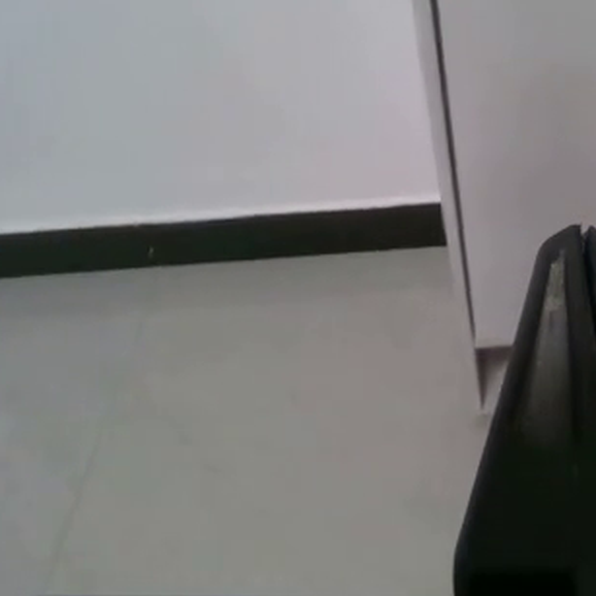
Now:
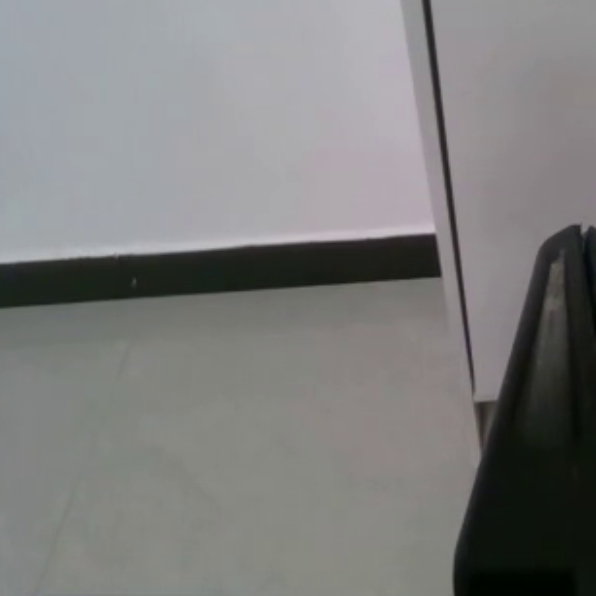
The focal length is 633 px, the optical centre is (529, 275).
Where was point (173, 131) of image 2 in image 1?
[191, 102]
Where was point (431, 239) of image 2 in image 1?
[437, 210]
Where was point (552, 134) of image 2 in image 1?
[544, 77]
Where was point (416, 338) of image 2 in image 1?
[419, 302]
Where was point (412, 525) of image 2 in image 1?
[418, 470]
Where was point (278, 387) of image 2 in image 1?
[289, 347]
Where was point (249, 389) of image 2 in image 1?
[262, 349]
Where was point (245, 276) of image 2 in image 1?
[257, 245]
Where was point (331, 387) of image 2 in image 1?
[339, 347]
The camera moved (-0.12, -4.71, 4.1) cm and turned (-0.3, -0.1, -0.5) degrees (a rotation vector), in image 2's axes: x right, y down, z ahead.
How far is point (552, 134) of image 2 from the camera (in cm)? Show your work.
In image 1: (544, 77)
Lens distortion: small
Without the rotation = (544, 77) rotated by (0.3, 0.1, 0.5) degrees = (547, 73)
Disparity in y = 73 − 134 = -61 px
Pixels from centre = 73 − 275 = -202 px
Depth = (focal length × move down − pixels from centre × move ahead) ÷ disparity = (633 × (-4.71) − (-202) × 4.1) ÷ (-61) = (-2981.43 − (-828.2)) ÷ (-61) = -2153.23 ÷ (-61) = 35.3 cm
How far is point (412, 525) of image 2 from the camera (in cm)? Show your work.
In image 1: (418, 470)
Lens distortion: small
Without the rotation = (418, 470) rotated by (0.3, 0.1, 0.5) degrees = (418, 465)
Disparity in y = 465 − 525 = -60 px
Pixels from centre = 465 − 275 = 190 px
Depth = (focal length × move down − pixels from centre × move ahead) ÷ disparity = (633 × (-4.71) − 190 × 4.1) ÷ (-60) = (-2981.43 − 779) ÷ (-60) = -3760.43 ÷ (-60) = 62.7 cm
